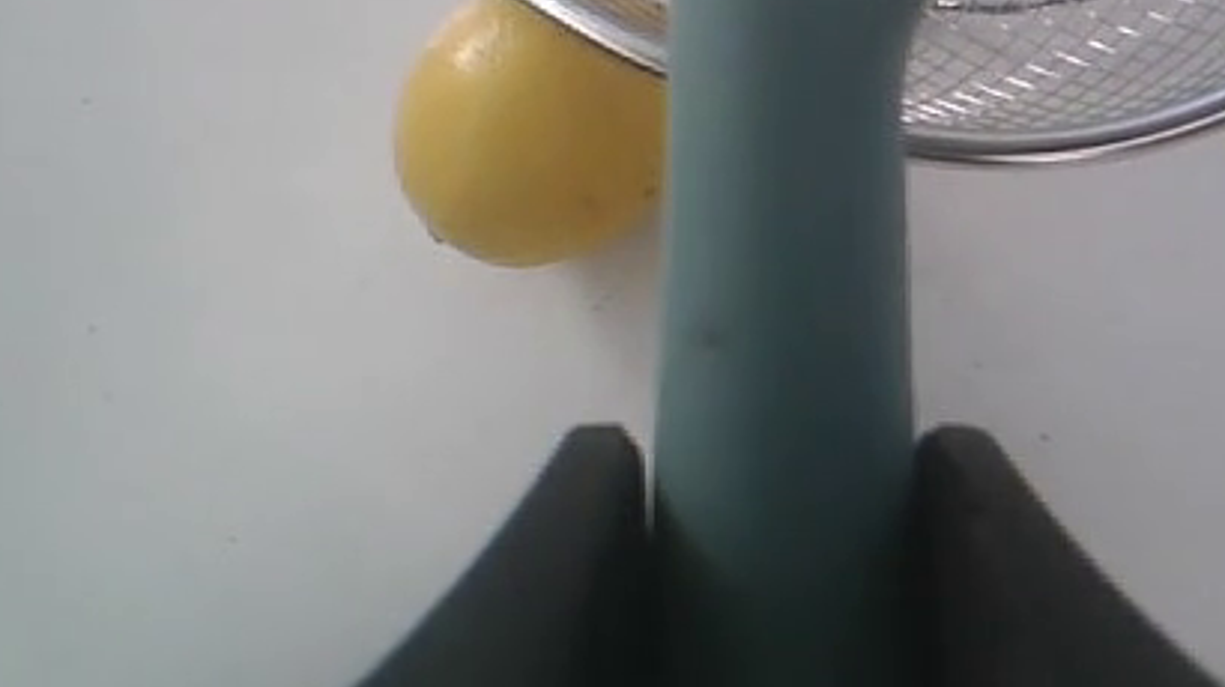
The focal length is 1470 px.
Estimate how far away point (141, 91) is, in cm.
37.1
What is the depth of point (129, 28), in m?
0.376
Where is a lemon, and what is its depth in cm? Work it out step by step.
Pixel: (533, 138)
Endpoints: (470, 253), (585, 43)
Size in the image = √((585 − 470)² + (253 − 43)²) = 239 px
True size ≈ 5.0 cm
Depth = focal length × true size ÷ size in the image = 1470 × 5.0 ÷ 239 = 30.8 cm
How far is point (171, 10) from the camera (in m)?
0.374
